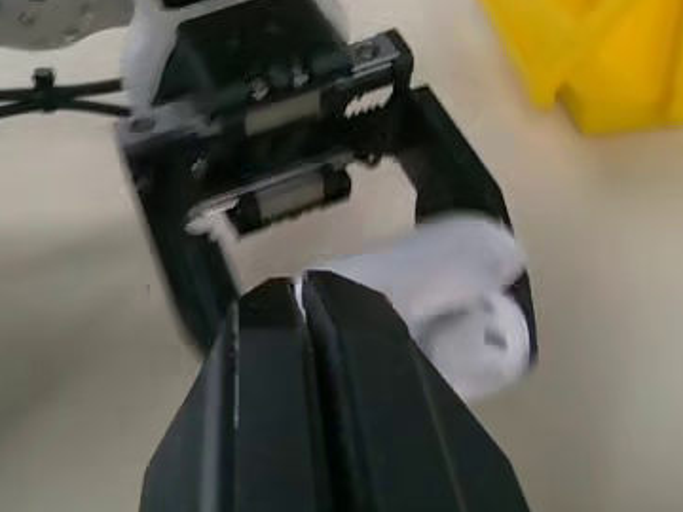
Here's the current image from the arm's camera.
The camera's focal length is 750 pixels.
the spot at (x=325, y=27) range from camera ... 19 cm
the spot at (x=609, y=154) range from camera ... 30 cm
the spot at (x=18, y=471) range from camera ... 21 cm
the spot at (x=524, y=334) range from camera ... 16 cm
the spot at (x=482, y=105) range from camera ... 33 cm
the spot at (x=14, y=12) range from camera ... 23 cm
